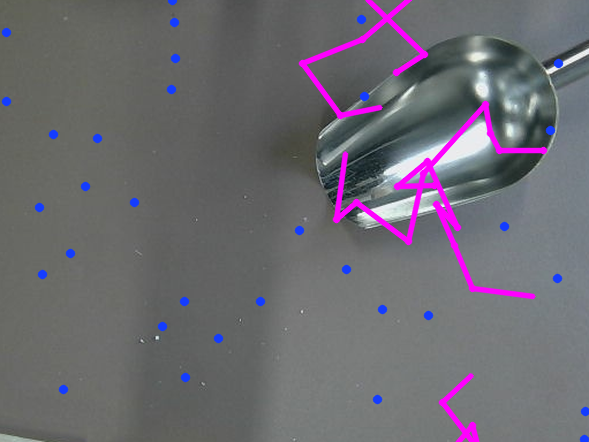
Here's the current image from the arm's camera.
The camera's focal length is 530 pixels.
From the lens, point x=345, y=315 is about 36.0cm away.
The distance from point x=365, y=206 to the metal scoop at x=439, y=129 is 6.7cm.
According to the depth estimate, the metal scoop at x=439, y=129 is 32.9cm from the camera.
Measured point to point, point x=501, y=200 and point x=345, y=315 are 12.9cm apart.
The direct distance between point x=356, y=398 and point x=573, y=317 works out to 15.1cm.
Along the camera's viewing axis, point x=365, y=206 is 34.9cm out.
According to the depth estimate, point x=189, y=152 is 36.8cm from the camera.
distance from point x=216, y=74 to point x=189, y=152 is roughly 5.7cm
